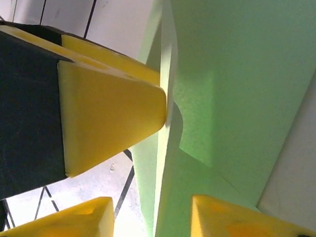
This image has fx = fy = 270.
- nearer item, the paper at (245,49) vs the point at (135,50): paper at (245,49)
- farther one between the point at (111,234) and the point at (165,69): point at (165,69)
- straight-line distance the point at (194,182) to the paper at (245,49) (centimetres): 6.5
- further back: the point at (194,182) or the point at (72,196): point at (72,196)
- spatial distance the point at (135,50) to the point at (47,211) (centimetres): 18.1
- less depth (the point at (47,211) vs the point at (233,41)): point at (233,41)
